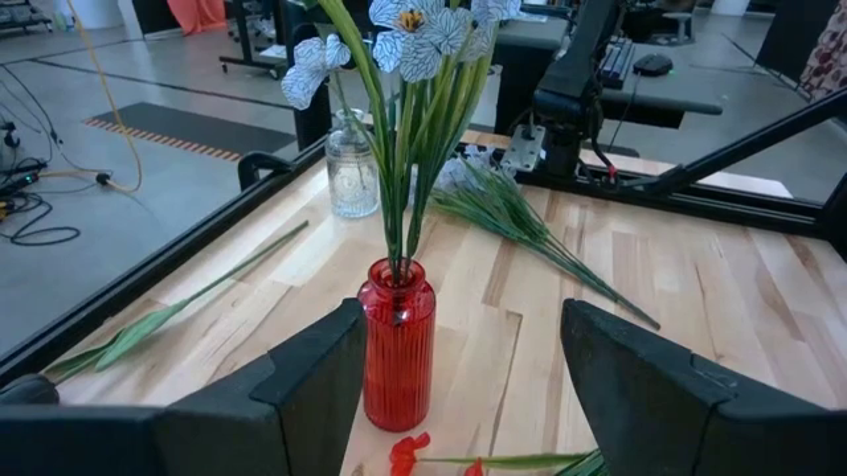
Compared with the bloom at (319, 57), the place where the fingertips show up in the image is lower.
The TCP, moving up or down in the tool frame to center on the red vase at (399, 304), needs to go 6.7 centimetres down.
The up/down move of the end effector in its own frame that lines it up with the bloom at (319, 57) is 6.9 centimetres up.
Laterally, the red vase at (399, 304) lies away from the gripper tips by 2.8 centimetres left.
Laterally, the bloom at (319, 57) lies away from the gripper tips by 6.4 centimetres left.
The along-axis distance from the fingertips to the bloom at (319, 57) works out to 13.5 centimetres.
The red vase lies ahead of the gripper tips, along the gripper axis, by 13.1 centimetres.
